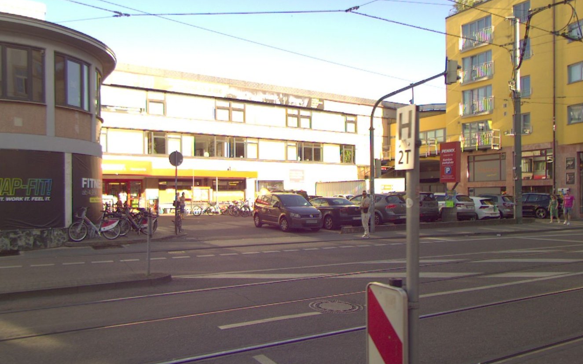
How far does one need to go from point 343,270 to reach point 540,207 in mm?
27401

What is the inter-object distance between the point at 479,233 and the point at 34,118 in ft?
52.9

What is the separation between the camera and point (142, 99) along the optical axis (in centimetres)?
3291

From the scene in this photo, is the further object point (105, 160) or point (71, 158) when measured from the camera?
point (105, 160)

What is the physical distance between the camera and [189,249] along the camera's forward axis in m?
12.2

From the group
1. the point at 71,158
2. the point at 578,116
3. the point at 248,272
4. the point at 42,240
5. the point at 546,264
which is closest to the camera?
the point at 248,272

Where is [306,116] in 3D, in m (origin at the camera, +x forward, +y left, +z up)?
(41.67, -1.36, 5.94)

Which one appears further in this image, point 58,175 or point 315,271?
point 58,175

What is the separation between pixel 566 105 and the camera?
32.3 metres

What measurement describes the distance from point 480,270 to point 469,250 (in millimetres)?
3352

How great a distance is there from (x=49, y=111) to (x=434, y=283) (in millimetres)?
12091

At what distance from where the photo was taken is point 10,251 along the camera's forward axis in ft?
37.2

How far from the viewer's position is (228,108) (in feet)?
120

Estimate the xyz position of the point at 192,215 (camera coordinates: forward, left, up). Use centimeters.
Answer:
(2478, 579, -188)

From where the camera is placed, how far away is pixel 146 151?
1273 inches

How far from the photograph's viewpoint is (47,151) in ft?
42.9

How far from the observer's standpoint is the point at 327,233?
53.9 ft

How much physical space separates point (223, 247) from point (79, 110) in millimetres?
6849

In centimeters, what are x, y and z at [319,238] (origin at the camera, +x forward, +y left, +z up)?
(1518, -94, -189)

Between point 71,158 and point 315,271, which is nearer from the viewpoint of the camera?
point 315,271

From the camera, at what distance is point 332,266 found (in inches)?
367

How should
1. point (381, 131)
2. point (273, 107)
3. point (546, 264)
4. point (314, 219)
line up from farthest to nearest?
1. point (381, 131)
2. point (273, 107)
3. point (314, 219)
4. point (546, 264)

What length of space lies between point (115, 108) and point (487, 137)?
29202mm
